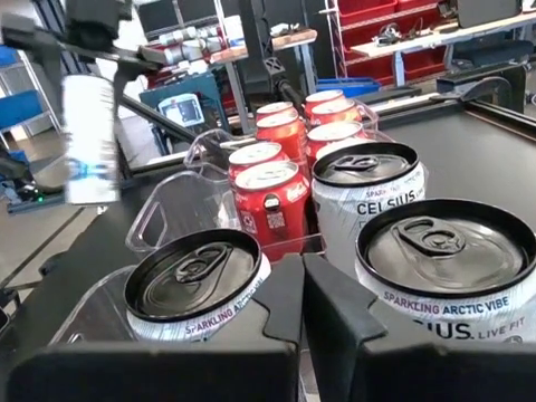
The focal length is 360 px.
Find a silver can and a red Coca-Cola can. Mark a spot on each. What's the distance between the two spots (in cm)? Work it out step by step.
Silver can: at (369, 176), depth: about 17.3 cm
Red Coca-Cola can: at (261, 152), depth: about 35.5 cm
Gap in the image plane: about 6.6 cm
Depth gap = 35.5 - 17.3 = 18.2 cm
Straight-line distance = sqrt(gap in the image plane^2 + depth gap^2) = sqrt(6.6^2 + 18.2^2) = 19.4 cm
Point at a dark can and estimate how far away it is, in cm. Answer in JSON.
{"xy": [450, 262], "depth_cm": 11.0}
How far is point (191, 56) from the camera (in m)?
3.216
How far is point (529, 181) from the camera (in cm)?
44.3
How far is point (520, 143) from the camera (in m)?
0.542
